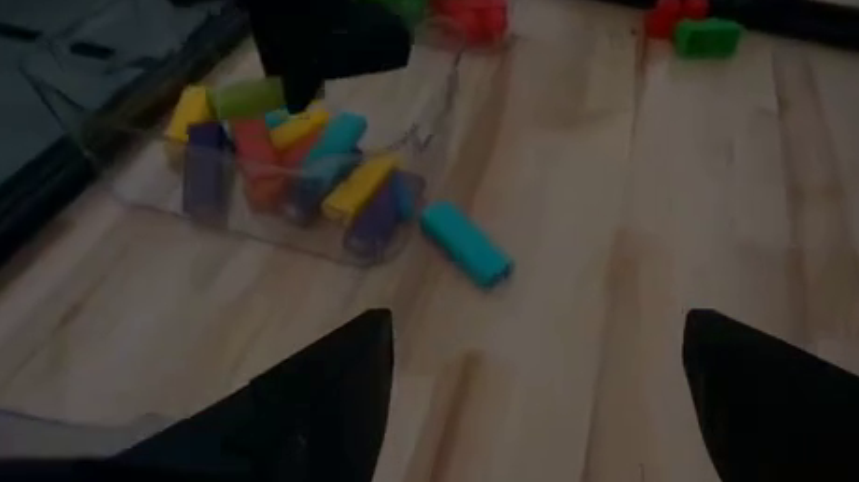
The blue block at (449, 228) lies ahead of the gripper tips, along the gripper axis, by 305 millimeters.
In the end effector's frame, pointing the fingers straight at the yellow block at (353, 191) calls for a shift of 108 millimeters left and 58 millimeters down.
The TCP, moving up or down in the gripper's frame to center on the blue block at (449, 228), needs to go 84 millimeters down.
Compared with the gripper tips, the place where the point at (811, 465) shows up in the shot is lower.
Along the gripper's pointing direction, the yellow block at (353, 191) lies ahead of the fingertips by 308 millimeters.
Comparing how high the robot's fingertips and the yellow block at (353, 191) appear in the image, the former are lower.
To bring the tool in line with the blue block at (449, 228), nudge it left.
